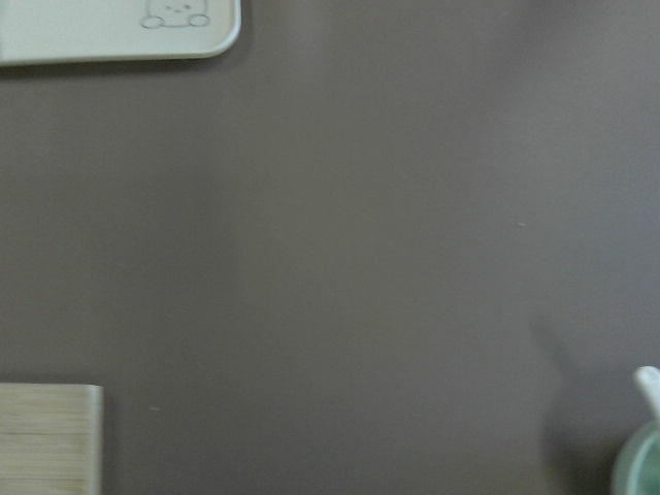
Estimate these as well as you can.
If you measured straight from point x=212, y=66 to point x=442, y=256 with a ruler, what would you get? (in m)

About 0.259 metres

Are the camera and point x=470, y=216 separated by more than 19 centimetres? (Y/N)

Y

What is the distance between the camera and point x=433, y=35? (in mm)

About 429 millimetres

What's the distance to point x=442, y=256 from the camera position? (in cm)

About 38.4 centimetres

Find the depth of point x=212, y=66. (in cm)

About 42.3 centimetres

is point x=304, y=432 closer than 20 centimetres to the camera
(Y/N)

N

